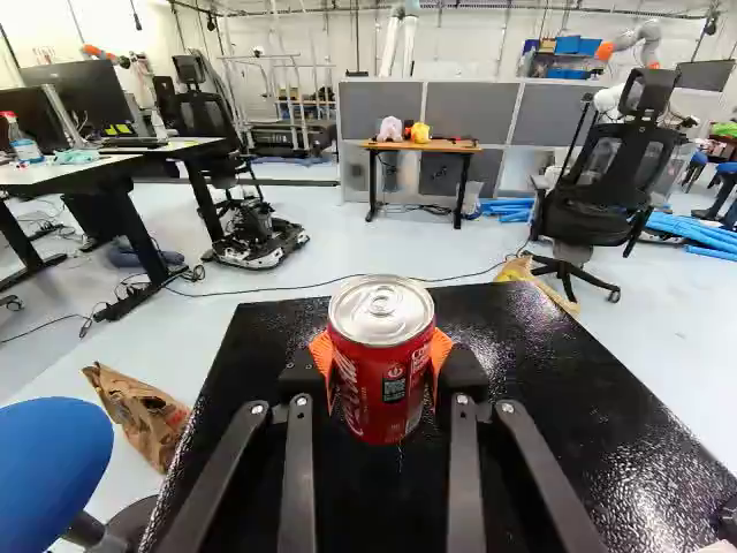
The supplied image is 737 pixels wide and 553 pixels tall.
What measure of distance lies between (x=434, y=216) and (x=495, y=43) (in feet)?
17.40

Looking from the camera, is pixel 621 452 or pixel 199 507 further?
pixel 621 452

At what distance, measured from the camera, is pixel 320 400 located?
0.14m

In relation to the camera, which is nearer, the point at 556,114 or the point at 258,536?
the point at 258,536

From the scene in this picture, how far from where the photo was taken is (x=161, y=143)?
1.60 metres

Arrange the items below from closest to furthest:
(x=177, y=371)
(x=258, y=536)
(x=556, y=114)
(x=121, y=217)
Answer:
(x=258, y=536) → (x=177, y=371) → (x=121, y=217) → (x=556, y=114)

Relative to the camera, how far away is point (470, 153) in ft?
7.96

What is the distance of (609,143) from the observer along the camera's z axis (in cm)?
132.8

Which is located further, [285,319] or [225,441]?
[285,319]

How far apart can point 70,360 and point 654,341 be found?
9.766ft

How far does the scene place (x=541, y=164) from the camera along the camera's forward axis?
2723 millimetres

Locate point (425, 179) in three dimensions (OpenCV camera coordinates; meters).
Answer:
(0.478, -1.141, 2.881)

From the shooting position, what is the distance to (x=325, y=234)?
8.165 feet

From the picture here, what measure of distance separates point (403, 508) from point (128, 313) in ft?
6.61

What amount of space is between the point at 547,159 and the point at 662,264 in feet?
4.42

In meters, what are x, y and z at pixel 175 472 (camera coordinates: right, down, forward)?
(-0.170, 0.153, 0.225)

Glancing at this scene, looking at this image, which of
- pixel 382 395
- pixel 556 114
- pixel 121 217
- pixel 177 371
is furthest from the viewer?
pixel 556 114

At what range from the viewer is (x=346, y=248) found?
2286 millimetres

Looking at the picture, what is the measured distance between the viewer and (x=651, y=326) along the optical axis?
1.54m

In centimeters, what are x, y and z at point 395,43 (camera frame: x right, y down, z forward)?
(16.2, -250.9, 278.5)

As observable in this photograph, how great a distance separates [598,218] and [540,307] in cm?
151.0

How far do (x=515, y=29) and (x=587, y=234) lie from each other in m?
6.35

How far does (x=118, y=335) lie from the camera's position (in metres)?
1.44
